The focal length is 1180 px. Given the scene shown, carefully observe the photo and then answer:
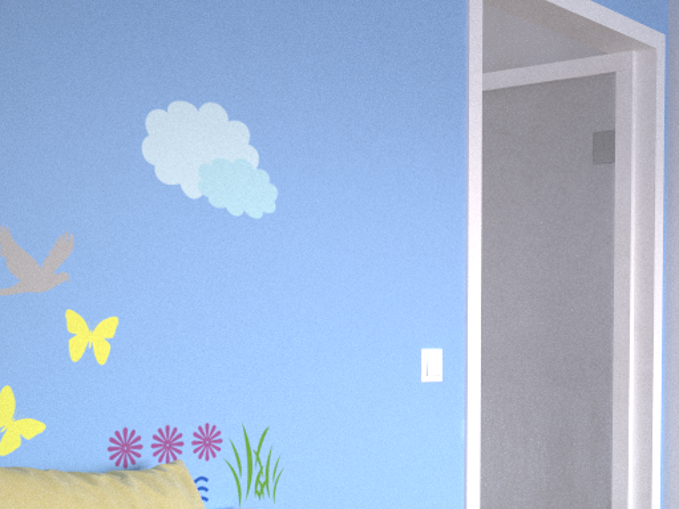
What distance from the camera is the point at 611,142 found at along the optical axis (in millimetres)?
3777

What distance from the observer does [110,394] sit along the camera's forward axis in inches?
85.0

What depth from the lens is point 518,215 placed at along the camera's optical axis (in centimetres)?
398

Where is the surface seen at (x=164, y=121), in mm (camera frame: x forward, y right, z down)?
(2290, -325, -244)

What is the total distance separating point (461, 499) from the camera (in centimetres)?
290

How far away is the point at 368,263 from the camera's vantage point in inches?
106

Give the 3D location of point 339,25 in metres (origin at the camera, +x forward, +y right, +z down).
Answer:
(2.66, 0.00, -0.49)

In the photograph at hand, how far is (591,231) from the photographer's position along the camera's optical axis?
3799 mm

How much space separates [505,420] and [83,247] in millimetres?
2154

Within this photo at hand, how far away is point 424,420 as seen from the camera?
2807 mm

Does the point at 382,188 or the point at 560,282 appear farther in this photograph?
the point at 560,282

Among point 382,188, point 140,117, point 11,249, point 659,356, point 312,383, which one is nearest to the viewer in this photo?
point 11,249

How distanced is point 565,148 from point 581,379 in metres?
0.76

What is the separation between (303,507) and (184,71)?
92 centimetres

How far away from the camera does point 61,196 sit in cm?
212

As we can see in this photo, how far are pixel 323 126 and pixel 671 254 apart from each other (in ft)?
5.21

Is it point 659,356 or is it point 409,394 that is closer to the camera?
point 409,394

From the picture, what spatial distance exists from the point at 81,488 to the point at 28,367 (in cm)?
34

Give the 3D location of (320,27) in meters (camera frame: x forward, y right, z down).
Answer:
(2.62, -0.04, -0.48)

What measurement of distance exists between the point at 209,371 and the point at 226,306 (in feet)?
0.45

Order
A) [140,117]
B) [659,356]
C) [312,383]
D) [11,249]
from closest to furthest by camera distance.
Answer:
[11,249]
[140,117]
[312,383]
[659,356]

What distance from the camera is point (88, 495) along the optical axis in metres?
1.77
